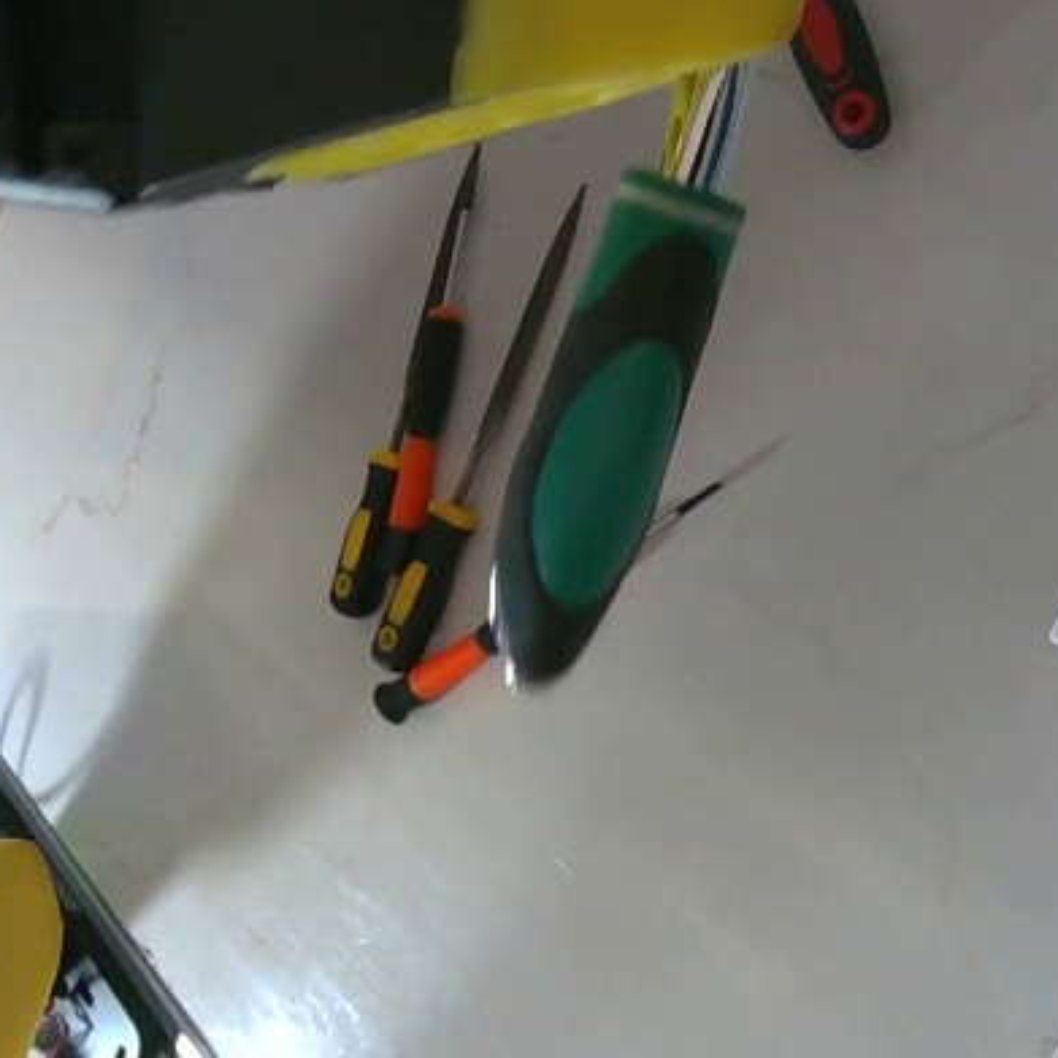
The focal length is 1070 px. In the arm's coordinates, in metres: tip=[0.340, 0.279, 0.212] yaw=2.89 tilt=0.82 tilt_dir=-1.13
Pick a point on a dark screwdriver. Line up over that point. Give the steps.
Dark screwdriver: at (447, 667)
Where the gripper would land: (1046, 747)
Gap right in the picture ≈ -0.183 m
Gap up in the picture ≈ 0.018 m
Picture right, in the arm's axes = (cos(yaw), sin(yaw)) = (cos(2.89), sin(2.89)) = (-0.969, 0.249)
Picture up, in the arm's axes = (-sin(yaw), cos(yaw)) = (-0.249, -0.969)
Move = gap right × picture right + gap up × picture up = -0.183 × (-0.969, 0.249) + 0.018 × (-0.249, -0.969) = (0.173, -0.063) m
Goal = tip + move = (0.340, 0.279) + (0.173, -0.063) = (0.513, 0.216) m
Length of the move = √(0.173² + (-0.063)²) = 0.184 m
Lined up before moving (within 0.02 m)? 0.184 ≥ 0.02, so no
